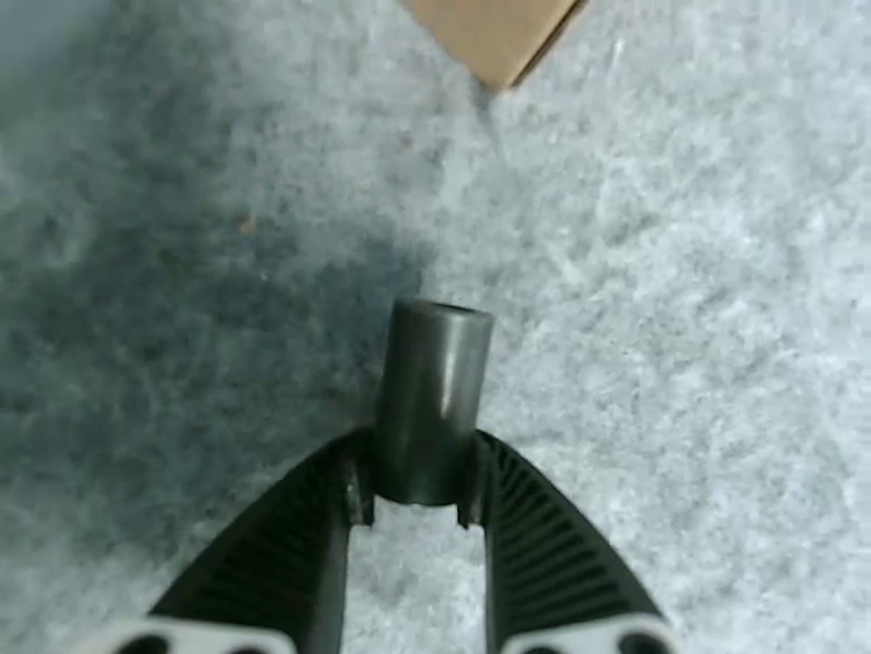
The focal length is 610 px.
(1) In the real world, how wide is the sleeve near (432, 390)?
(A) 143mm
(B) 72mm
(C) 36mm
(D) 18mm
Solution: D
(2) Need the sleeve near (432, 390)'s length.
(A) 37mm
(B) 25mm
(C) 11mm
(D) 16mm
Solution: A
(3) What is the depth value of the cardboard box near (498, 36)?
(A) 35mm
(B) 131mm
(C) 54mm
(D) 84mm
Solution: B
